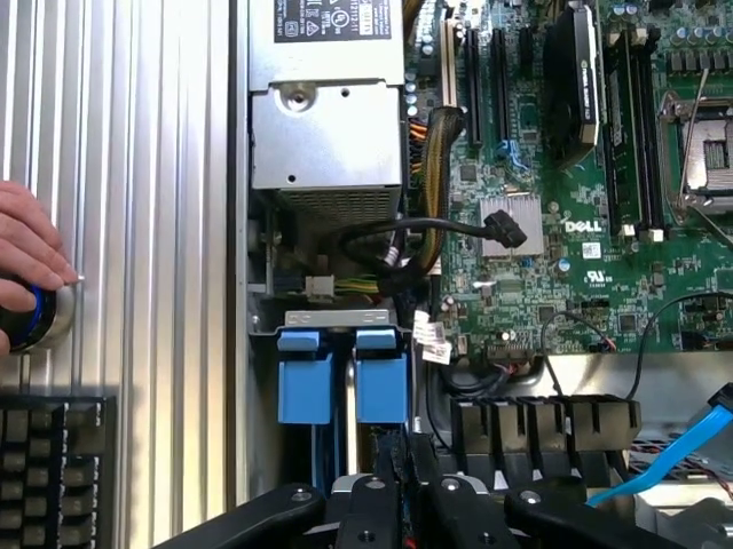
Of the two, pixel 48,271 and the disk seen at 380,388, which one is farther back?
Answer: Pixel 48,271.
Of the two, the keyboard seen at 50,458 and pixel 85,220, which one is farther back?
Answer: Pixel 85,220.
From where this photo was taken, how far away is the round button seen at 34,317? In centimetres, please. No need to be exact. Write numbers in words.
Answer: Thirty-two centimetres.
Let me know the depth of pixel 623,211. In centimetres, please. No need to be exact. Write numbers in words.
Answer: Thirty-one centimetres.
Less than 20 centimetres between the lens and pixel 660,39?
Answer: No.
